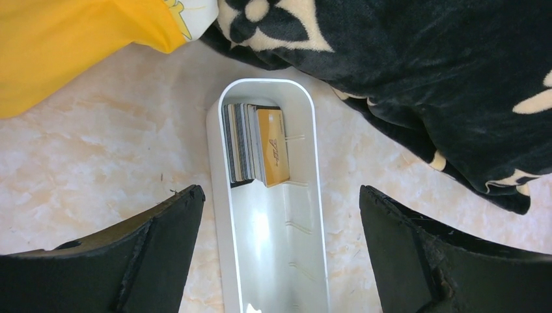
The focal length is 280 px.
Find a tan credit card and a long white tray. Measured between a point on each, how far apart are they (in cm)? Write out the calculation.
Tan credit card: pixel (271, 117), depth ≈ 32.9 cm
Long white tray: pixel (267, 218), depth ≈ 36.0 cm
Difference across the image ≈ 12.5 cm
Depth difference = 36.0 − 32.9 = 3.1 cm
Straight-line distance = √(difference across the image² + depth difference²) = √(12.5² + 3.1²) = 12.9 cm
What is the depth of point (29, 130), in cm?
26.1
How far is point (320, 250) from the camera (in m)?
0.306
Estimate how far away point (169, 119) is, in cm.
31.2
